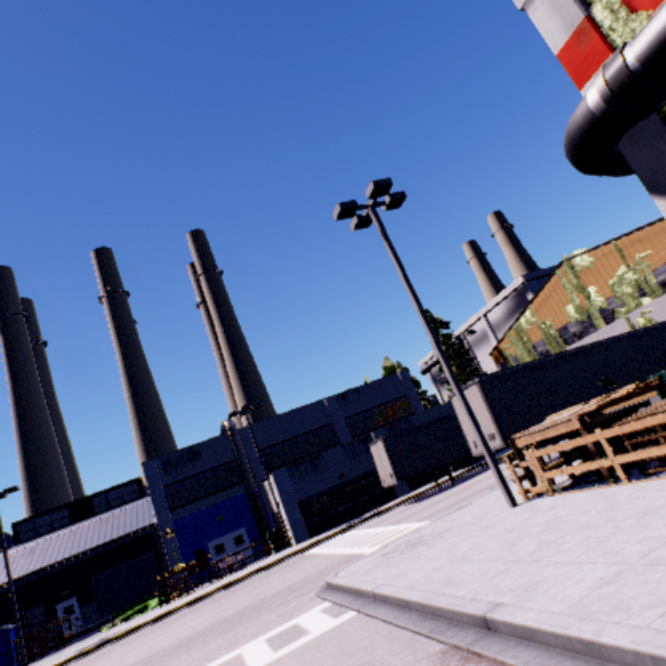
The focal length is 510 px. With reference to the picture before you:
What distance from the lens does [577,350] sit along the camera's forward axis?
22043 mm

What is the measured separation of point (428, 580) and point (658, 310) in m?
25.5

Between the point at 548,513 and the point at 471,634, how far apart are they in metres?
4.93

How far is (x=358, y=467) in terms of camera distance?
124 ft

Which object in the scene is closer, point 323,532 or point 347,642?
point 347,642

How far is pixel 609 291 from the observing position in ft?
102

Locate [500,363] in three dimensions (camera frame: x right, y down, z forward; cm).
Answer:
(1440, 251, 4291)

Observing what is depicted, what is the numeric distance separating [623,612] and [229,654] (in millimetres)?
10568

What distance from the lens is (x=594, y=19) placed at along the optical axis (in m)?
9.40

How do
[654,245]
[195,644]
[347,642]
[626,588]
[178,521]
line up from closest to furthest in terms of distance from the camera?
[626,588] < [347,642] < [195,644] < [654,245] < [178,521]

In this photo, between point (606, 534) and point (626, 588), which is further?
point (606, 534)

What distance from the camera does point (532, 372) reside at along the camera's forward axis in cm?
2108

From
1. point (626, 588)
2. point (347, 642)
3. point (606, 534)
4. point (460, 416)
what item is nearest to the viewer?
point (626, 588)

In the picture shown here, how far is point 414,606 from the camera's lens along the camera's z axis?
9114mm

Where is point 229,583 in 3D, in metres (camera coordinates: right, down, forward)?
(-5.61, 13.77, 29.27)

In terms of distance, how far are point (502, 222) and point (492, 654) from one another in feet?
229

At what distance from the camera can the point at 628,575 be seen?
5985 mm

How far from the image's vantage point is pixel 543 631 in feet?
18.5

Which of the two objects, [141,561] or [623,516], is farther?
[141,561]

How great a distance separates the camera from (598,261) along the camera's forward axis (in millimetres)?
31131

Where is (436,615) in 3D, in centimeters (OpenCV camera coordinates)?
(169, 450, 831)

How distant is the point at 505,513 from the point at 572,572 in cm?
656

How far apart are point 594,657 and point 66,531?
4959 cm
